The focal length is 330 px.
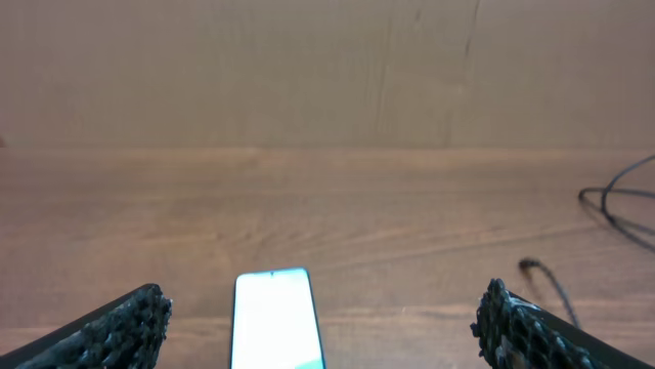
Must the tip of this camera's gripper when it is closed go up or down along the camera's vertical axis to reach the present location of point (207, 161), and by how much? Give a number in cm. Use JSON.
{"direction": "up", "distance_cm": 7.4}

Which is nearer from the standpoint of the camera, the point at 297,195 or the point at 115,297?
the point at 115,297

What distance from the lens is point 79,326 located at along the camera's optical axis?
2.66 inches

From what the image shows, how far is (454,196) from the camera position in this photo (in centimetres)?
50.4

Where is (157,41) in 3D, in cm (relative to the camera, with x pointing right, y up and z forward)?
(-27.2, 22.8, 52.4)

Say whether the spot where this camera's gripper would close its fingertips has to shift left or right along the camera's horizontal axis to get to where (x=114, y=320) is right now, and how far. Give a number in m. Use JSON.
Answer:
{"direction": "left", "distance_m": 0.047}

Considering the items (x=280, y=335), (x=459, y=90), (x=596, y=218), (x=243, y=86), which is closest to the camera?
(x=280, y=335)

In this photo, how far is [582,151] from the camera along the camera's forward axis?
666 millimetres

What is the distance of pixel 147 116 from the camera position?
57.9 centimetres

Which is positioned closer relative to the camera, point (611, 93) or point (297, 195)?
point (297, 195)

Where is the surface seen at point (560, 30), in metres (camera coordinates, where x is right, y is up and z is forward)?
(0.403, 0.269, 0.573)

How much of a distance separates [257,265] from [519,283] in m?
0.286

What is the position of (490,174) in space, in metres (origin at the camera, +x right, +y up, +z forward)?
(0.277, 0.018, 0.566)

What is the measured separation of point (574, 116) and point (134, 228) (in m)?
0.793

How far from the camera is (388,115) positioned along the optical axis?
2.035 feet

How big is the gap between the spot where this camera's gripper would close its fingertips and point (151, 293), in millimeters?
47

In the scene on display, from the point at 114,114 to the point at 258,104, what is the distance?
0.249 m

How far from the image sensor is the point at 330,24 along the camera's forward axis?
21.13 inches

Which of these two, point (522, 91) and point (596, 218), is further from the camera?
point (522, 91)

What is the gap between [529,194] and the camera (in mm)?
518

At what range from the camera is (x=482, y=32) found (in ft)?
1.848

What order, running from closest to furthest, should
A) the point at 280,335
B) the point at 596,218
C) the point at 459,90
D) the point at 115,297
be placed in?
the point at 280,335, the point at 115,297, the point at 596,218, the point at 459,90

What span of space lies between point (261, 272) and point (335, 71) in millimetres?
370

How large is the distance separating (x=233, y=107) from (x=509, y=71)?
1.640 feet

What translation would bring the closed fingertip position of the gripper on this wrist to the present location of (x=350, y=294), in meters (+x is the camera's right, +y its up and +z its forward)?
(0.023, -0.077, 0.242)

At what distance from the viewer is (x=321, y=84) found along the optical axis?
0.582 m

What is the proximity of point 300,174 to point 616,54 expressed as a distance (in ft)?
2.022
